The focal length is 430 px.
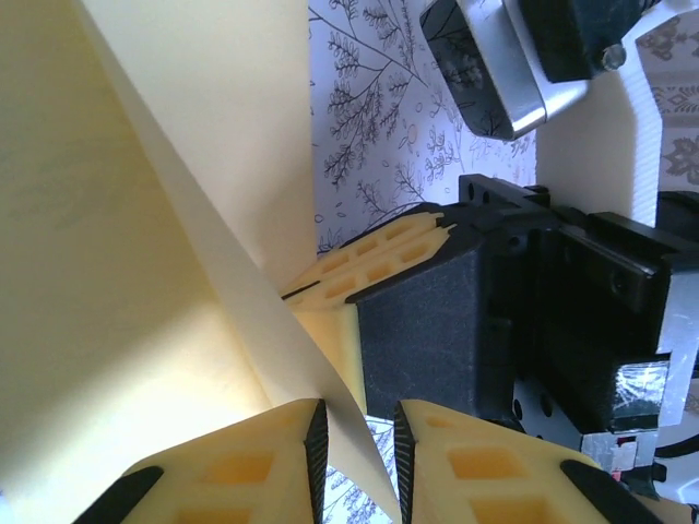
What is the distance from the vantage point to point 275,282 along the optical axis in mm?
140

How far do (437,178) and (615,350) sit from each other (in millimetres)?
156

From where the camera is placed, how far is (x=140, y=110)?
0.305ft

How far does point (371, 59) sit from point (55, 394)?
148 millimetres

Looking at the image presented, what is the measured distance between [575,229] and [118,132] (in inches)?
4.52

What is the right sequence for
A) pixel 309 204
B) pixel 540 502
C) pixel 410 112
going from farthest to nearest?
pixel 410 112 > pixel 309 204 > pixel 540 502

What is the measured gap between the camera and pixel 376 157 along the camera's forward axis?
0.178 m

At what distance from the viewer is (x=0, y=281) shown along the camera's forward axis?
7.7cm

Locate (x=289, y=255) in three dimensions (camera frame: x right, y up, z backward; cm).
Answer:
(-2.1, 0.2, -14.3)

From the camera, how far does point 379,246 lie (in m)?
0.138

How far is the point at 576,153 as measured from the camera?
0.127m

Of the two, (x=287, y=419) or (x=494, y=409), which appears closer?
(x=287, y=419)

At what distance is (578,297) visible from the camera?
0.111 m

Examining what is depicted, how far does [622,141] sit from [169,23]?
0.380 ft

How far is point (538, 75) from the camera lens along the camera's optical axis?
0.108 meters

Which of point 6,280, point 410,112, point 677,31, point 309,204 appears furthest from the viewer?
point 677,31

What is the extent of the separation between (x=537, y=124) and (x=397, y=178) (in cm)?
8.7

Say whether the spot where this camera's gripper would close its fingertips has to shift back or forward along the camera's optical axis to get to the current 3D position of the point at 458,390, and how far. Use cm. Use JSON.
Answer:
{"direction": "forward", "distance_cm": 2.6}

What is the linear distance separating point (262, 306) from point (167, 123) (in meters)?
0.050

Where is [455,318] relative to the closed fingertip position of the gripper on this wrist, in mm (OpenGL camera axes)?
(25, 20, -19)

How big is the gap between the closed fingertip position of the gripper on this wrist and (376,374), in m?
0.023

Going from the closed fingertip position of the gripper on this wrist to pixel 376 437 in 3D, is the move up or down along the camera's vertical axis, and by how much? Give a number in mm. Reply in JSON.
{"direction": "down", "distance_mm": 58}

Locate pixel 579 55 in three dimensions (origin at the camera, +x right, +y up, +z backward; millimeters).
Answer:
(52, 48, -97)

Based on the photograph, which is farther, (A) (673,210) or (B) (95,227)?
(A) (673,210)

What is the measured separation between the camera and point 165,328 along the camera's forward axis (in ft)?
0.352

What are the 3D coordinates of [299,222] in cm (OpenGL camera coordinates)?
(-1.8, 1.4, -14.5)
